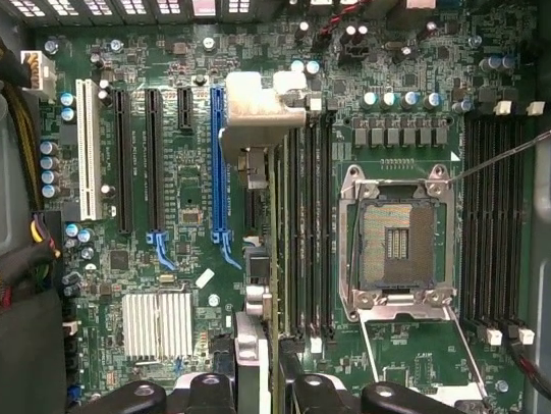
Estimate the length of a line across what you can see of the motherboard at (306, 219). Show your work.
Actual size ~ 30.2 cm
Edges: (64, 229), (527, 211)
Size in the image = sqrt((527 - 64)**2 + (229 - 211)**2) = 463 px
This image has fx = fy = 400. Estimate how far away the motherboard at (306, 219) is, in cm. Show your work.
Distance from the camera = focal length * actual size / size in the image = 400 * 30.2 / 463 = 26.1 cm
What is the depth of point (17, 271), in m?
0.197
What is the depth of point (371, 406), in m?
0.097
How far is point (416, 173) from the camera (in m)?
0.260
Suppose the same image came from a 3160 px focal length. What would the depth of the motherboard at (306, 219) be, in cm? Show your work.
Distance from the camera = focal length * actual size / size in the image = 3160 * 30.2 / 463 = 206.1 cm
